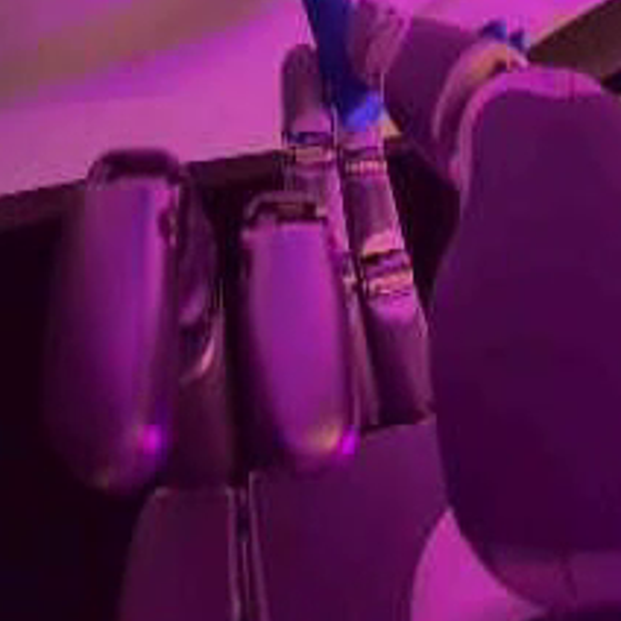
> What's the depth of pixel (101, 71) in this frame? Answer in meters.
0.153 m.
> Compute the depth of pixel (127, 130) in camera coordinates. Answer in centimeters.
20.8 cm.
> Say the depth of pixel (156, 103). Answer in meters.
0.196 m.
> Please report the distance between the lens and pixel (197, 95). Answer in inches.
8.0 in.
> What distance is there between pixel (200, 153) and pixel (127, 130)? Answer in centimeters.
8.1 cm.
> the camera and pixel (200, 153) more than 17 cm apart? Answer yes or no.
Yes.
